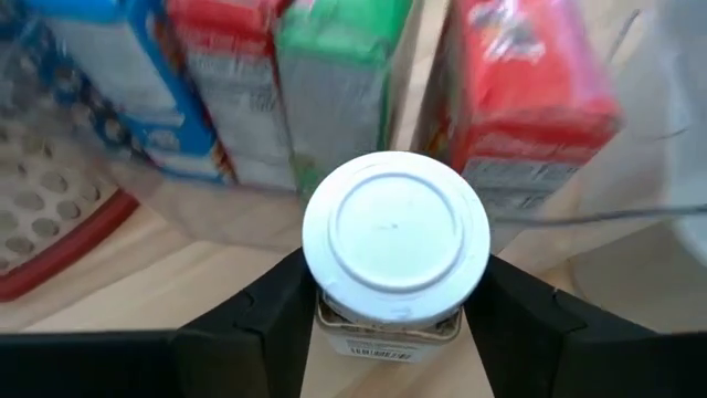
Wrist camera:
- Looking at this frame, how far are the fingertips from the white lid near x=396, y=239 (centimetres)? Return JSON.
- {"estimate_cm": 2.8}
